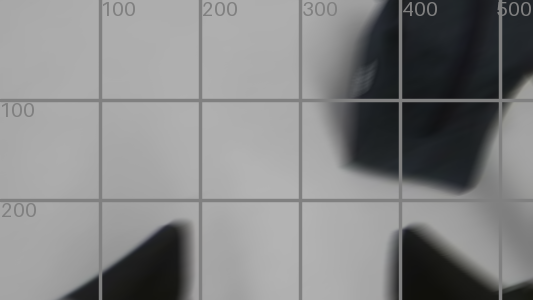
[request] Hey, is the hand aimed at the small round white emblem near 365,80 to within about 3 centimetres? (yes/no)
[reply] No
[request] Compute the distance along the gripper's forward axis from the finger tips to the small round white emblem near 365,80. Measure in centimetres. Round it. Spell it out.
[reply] Thirty centimetres
